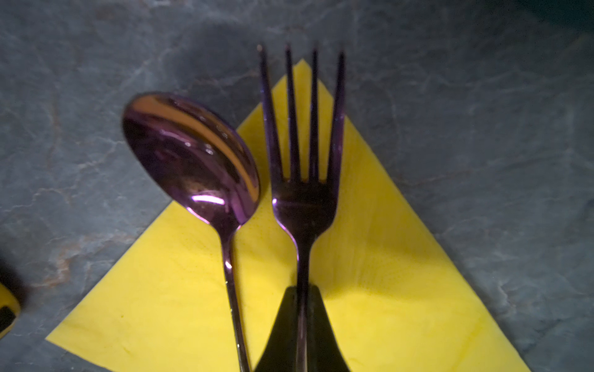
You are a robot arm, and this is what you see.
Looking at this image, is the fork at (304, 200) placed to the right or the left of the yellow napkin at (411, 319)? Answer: Left
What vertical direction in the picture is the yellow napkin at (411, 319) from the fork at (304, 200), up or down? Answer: Down
